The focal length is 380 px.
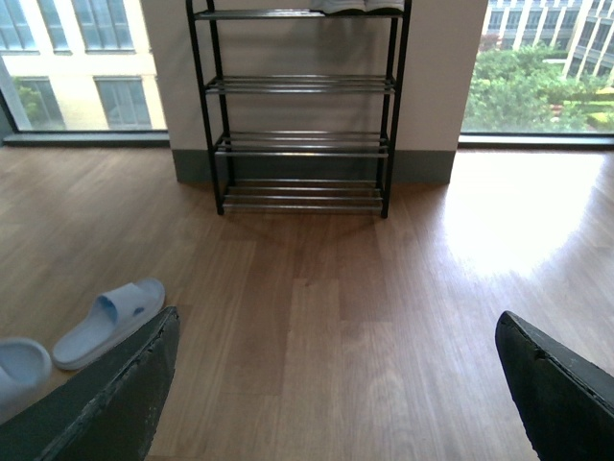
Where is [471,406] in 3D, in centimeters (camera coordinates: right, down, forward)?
(27.0, 28.3, 62.4)

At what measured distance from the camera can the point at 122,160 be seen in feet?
4.933

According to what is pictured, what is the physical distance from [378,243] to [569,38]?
3.601ft

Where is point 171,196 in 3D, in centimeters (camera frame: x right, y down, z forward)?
(-44.6, -12.7, 125.2)

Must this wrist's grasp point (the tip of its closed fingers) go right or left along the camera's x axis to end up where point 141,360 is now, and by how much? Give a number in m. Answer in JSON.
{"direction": "left", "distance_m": 0.042}

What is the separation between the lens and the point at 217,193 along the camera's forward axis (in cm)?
115.1

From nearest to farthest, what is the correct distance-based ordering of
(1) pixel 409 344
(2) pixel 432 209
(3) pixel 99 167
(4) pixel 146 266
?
(1) pixel 409 344
(4) pixel 146 266
(2) pixel 432 209
(3) pixel 99 167

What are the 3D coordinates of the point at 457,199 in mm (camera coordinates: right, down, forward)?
(477, -114, 1215)

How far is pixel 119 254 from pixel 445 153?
1.019m

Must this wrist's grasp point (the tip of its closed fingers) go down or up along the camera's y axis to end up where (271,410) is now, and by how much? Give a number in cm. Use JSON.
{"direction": "down", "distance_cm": 26.6}

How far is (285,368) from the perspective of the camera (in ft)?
2.276

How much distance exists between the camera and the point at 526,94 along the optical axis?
1452mm

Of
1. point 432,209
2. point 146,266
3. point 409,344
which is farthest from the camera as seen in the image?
point 432,209

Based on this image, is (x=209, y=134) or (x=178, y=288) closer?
(x=178, y=288)

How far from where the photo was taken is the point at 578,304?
2.677 feet

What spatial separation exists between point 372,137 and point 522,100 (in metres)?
0.706

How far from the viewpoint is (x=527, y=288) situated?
0.864m

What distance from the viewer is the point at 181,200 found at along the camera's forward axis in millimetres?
1233

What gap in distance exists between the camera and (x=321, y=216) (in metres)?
1.139

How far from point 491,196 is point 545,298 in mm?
476

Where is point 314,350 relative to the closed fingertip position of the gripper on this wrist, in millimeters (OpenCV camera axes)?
(5, 197, 627)

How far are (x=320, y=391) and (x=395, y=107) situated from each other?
709 mm

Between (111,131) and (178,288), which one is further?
(111,131)

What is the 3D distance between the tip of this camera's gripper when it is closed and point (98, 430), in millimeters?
57

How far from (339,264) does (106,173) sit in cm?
99.7

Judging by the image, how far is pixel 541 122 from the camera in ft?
4.906

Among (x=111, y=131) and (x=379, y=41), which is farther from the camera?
(x=111, y=131)
